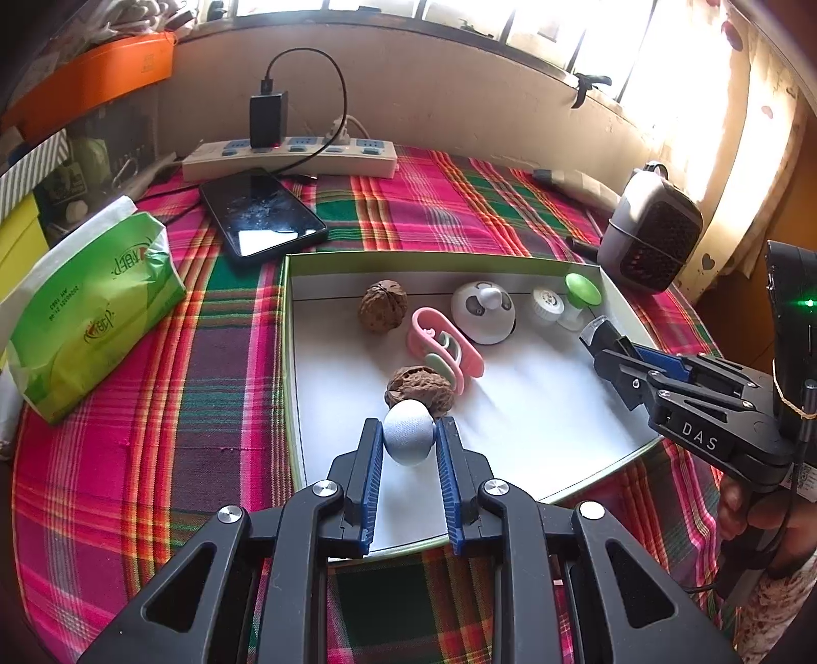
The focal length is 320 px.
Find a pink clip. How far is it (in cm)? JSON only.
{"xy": [427, 321], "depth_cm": 17.0}
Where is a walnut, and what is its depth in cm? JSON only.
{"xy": [421, 383], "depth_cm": 13.4}
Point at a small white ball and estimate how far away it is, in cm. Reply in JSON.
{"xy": [407, 425], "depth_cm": 11.1}
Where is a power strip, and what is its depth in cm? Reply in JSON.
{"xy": [370, 158], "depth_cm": 29.3}
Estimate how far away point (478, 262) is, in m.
0.192
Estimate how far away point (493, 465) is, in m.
0.142
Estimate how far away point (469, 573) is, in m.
0.110
